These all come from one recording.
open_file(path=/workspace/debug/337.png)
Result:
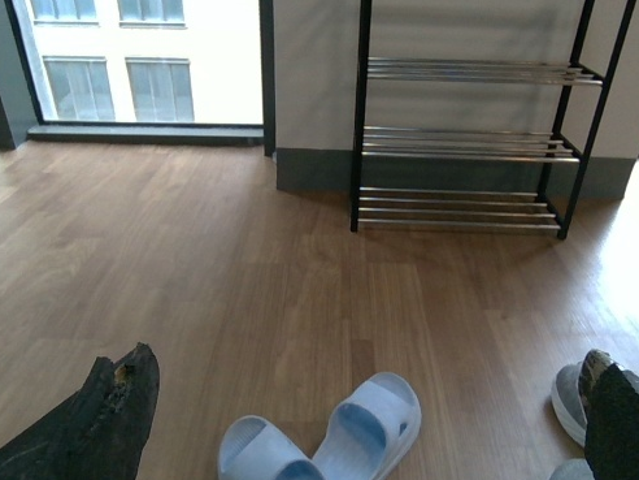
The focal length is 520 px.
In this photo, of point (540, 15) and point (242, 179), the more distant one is point (242, 179).
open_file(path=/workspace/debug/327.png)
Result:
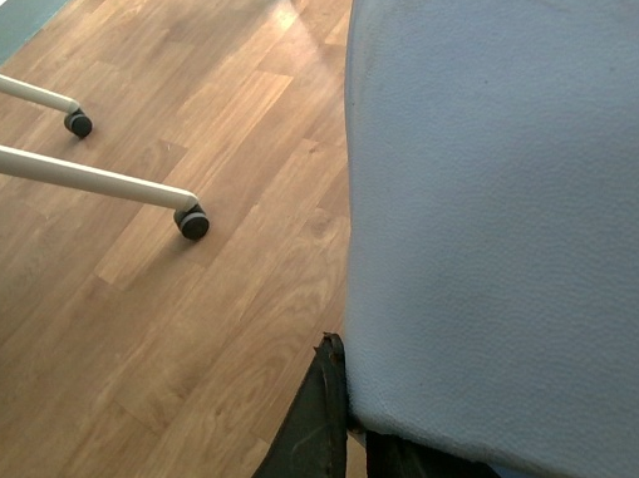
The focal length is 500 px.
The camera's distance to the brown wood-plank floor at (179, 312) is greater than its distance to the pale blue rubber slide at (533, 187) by 716mm.
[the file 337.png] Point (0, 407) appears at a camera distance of 722mm.
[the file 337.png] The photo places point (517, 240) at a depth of 1133mm.
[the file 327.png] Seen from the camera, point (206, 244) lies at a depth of 837mm.
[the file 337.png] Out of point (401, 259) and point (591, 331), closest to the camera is point (591, 331).
